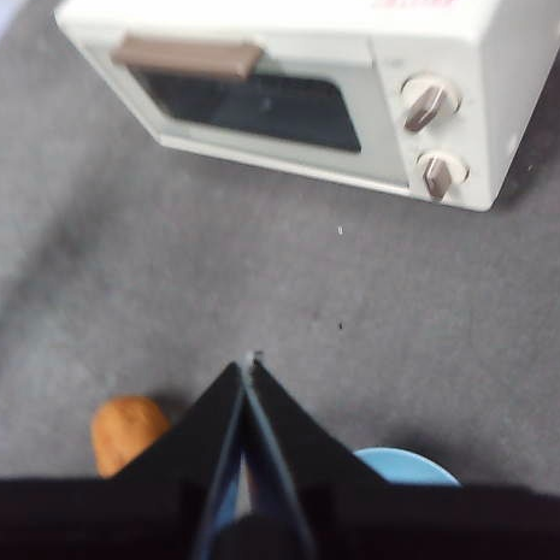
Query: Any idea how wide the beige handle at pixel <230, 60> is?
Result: Around 24 mm
